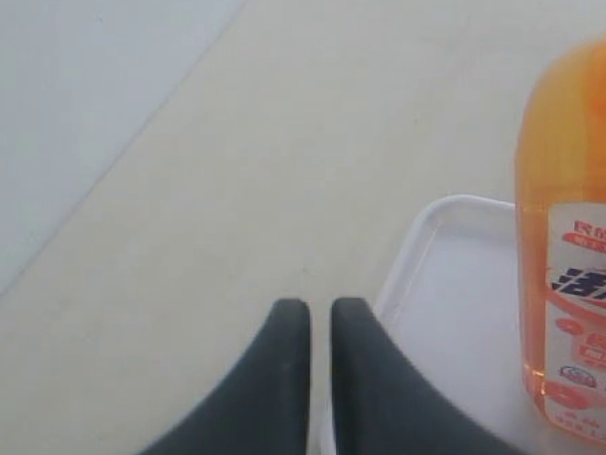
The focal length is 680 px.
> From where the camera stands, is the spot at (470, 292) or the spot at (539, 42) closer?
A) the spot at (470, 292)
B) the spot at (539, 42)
A)
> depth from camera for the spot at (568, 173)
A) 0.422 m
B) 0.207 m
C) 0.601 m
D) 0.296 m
B)
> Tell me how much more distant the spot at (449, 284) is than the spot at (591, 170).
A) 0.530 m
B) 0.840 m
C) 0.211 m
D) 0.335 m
C)
